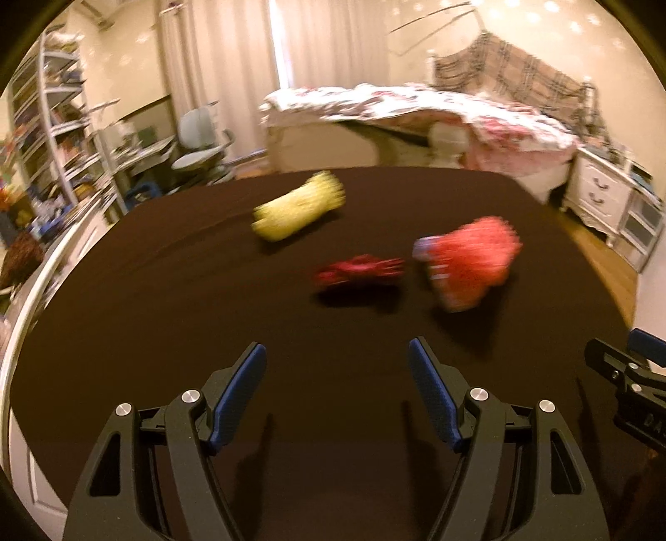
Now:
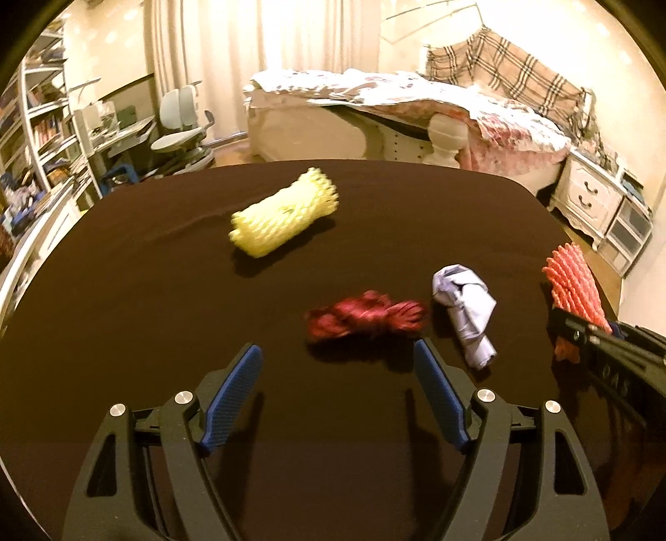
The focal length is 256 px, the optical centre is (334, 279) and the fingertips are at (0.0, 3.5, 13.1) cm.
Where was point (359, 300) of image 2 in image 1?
[355, 261]
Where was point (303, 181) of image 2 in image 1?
[315, 181]
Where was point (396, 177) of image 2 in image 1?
[396, 178]
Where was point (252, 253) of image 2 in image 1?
[270, 238]
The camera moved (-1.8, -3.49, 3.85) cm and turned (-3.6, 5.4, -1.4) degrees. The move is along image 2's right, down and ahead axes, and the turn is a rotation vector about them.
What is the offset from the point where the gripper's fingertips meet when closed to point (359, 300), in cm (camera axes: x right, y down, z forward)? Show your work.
Match in image 1: (355, 261)
Lens distortion: small
Without the rotation = (355, 261) rotated by (3.6, -5.4, 1.4) degrees = (332, 245)
Parallax in y = 245 - 300 = -55 px
Pixels from centre = 245 - 279 = -34 px
Depth = (focal length * move down - pixels from centre * move ahead) / parallax = (256 * (-3.49) - (-34) * 3.85) / (-55) = (-893.44 - (-130.9)) / (-55) = -762.54 / (-55) = 13.9 cm
Right of the camera = (x - centre x) * depth / focal length = (359 - 334) * 13.9 / 256 = 1.4 cm
Down from the camera = (y - centre y) * depth / focal length = (300 - 279) * 13.9 / 256 = 1.1 cm
Offset = (right, down, depth) - fingertips = (1.4, 1.1, 13.9) - (0.0, 3.5, 13.1) = (1.4, -2.4, 0.8) cm
Between the fingers? no
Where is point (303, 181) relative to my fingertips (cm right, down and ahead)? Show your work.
Match in image 1: (315, 181)
Lens distortion: small
Without the rotation = (315, 181) rotated by (3.6, -5.4, 1.4) degrees = (292, 160)
Parallax in y = 160 - 181 = -21 px
Pixels from centre = 160 - 279 = -119 px
Depth = (focal length * move down - pixels from centre * move ahead) / parallax = (256 * (-3.49) - (-119) * 3.85) / (-21) = (-893.44 - (-458.15)) / (-21) = -435.29 / (-21) = 20.7 cm
Right of the camera ~ -2.7 cm
Down from the camera ~ -8.4 cm
Offset = (right, down, depth) - fingertips = (-2.7, -8.4, 20.7) - (0.0, 3.5, 13.1) = (-2.7, -11.9, 7.6) cm
Between the fingers? no
